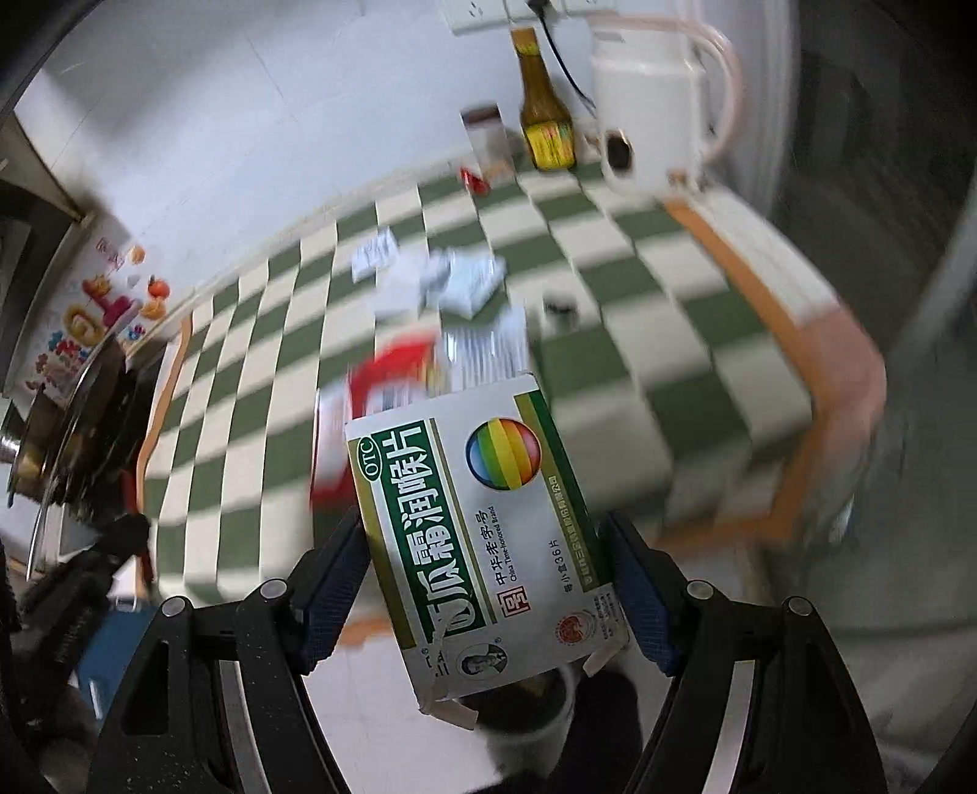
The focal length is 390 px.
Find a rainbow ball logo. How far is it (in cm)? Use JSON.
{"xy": [504, 454], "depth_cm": 11.7}
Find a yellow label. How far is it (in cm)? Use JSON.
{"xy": [552, 149], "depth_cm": 46.5}
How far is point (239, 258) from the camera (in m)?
0.568
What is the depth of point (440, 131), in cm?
48.0
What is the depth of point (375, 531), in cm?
10.8
